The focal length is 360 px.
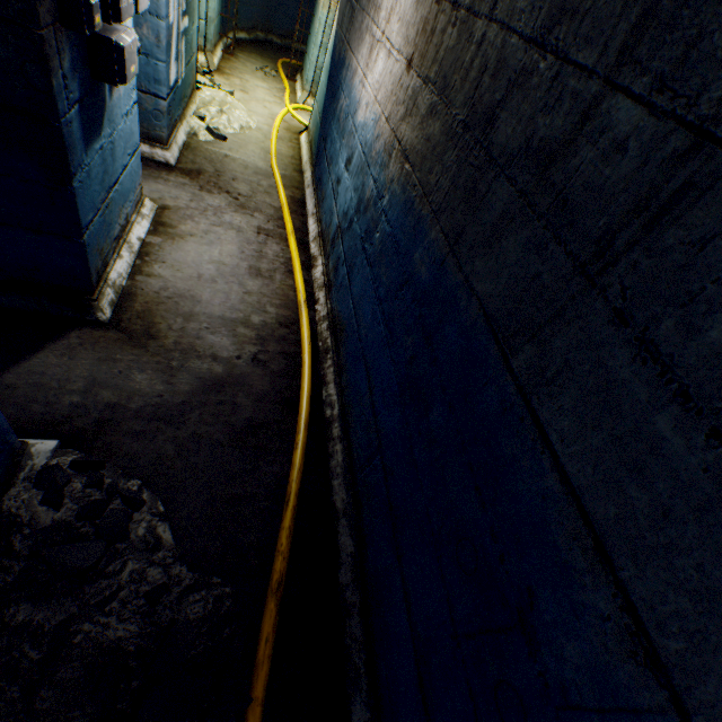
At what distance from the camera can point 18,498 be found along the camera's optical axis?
64.5 inches

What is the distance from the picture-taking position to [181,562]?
1.83 metres

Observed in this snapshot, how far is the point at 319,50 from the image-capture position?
666 centimetres

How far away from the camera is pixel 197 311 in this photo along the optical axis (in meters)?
2.90

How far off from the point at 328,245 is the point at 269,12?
968cm

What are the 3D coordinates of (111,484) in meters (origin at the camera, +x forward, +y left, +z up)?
(1.85, 1.28, -0.63)

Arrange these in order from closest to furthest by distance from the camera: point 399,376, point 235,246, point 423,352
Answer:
point 423,352 < point 399,376 < point 235,246

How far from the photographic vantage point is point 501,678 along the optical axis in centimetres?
104

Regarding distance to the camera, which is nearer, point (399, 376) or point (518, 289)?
point (518, 289)

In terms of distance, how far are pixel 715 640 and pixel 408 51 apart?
3.00 m

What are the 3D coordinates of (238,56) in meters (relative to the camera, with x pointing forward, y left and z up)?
(7.69, 2.61, 6.47)

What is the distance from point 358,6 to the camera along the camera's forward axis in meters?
3.77

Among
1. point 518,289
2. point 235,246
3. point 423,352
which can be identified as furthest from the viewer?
point 235,246

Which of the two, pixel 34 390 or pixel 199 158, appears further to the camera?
pixel 199 158

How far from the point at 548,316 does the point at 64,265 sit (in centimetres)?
270

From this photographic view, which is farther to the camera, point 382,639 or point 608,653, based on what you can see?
point 382,639

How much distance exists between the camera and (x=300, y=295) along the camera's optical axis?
3398 millimetres

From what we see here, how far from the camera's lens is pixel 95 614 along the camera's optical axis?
150 cm

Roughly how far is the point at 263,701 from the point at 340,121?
4.66 m

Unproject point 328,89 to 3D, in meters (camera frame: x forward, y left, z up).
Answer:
(4.71, 0.42, 3.54)

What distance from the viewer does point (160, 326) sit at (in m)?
2.68

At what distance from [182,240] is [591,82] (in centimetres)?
333

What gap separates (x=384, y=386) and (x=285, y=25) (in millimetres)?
11974
